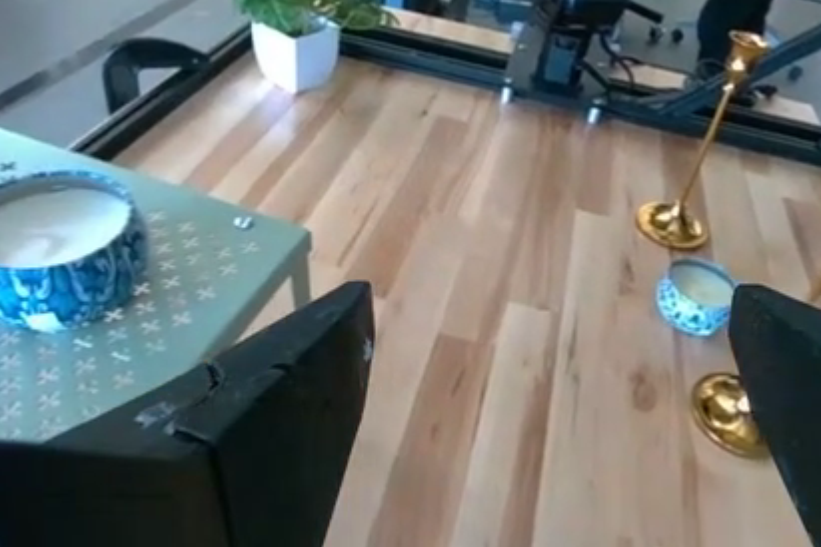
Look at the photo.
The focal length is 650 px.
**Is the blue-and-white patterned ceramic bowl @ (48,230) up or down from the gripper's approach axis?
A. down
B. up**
A. down

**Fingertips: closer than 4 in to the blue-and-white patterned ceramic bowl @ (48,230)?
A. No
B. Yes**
A. No

